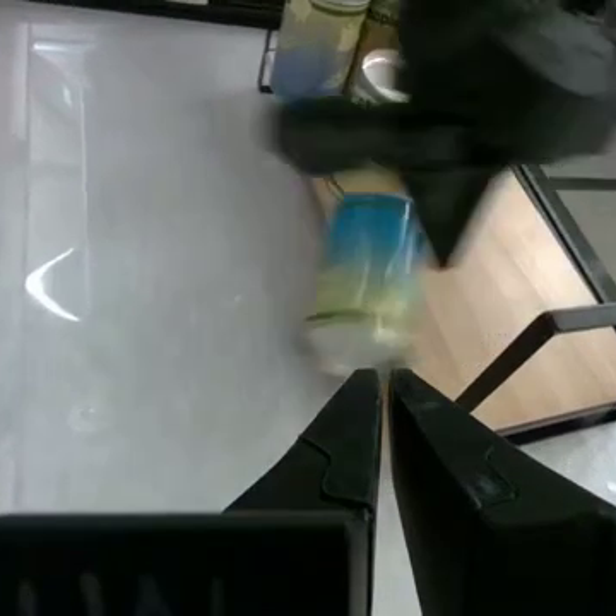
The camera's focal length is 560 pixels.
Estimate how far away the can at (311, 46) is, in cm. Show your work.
Physical size ≈ 6.1 cm
Edge pixels: (279, 40), (353, 55)
Size in the image = √((353 - 279)² + (55 - 40)²) = 76 px
Distance from the camera = focal length × physical size / size in the image = 560 × 6.1 / 76 = 44.9 cm
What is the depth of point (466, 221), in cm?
30.0
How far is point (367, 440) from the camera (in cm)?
7.6
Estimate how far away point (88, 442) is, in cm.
32.5
